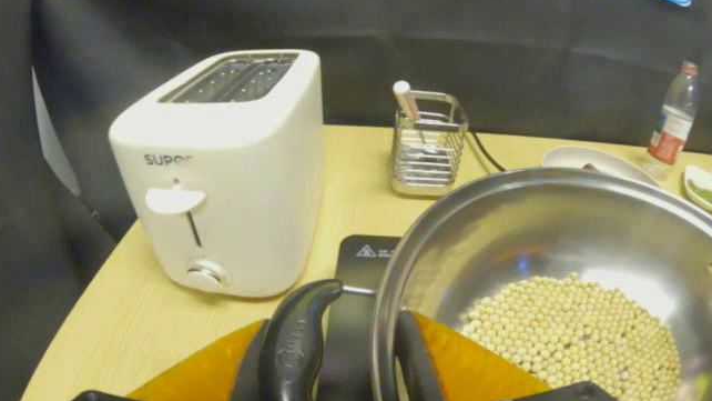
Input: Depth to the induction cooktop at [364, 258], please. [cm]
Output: 28.1 centimeters
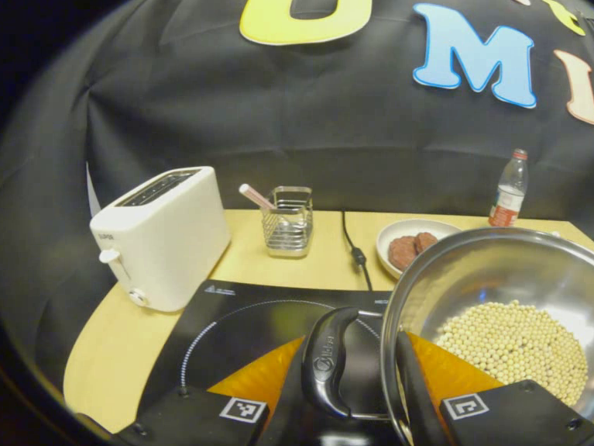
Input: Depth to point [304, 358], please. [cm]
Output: 11.3 centimeters
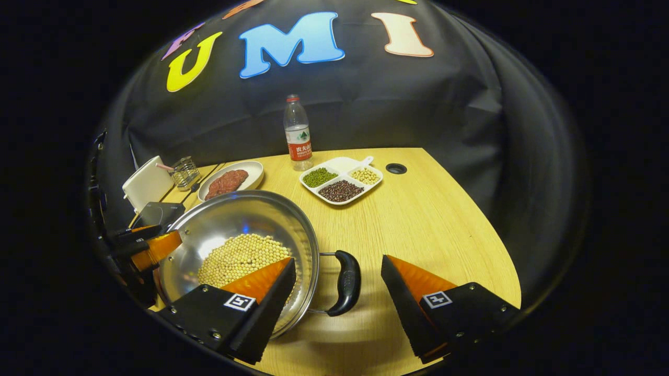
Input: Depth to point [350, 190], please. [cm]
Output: 32.5 centimeters
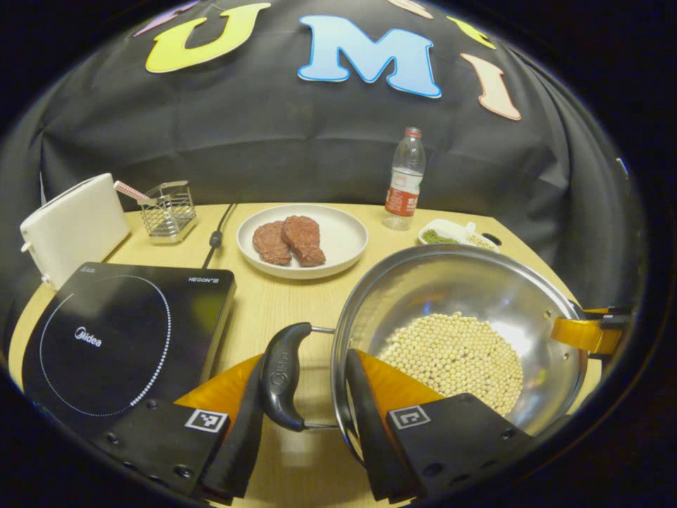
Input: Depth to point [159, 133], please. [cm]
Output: 33.8 centimeters
